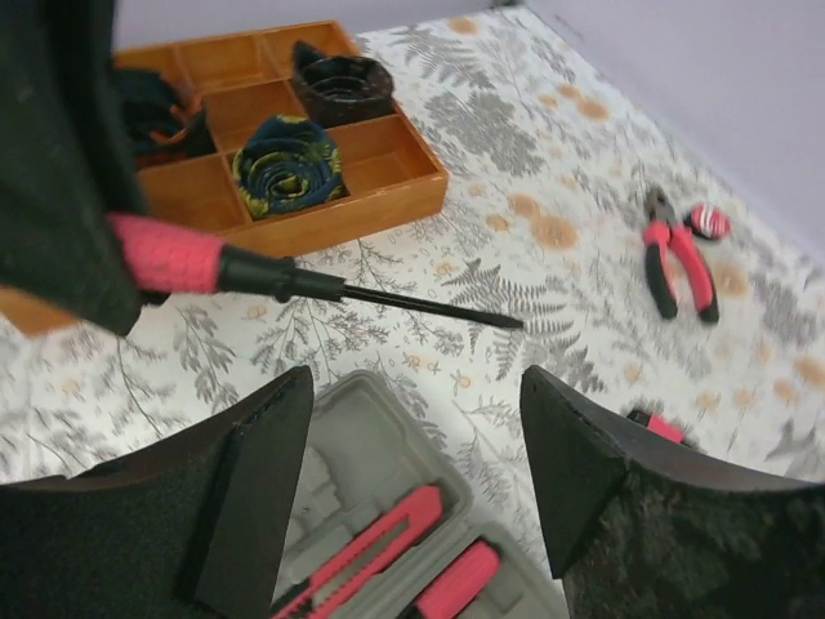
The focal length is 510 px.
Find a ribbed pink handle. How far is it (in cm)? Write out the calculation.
Pixel: (170, 258)
Edges: (122, 250), (218, 263)
Size in pixels = √((218 - 122)² + (263 - 250)²) = 97 px
Actual size ≈ 2.8 cm
Depth = focal length · actual size / size in pixels = 510 · 2.8 / 97 = 14.7 cm
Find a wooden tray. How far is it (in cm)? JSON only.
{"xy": [241, 71], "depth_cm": 52.4}
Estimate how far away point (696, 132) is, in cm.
58.4
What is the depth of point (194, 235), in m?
0.162
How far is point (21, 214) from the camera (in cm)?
13.9
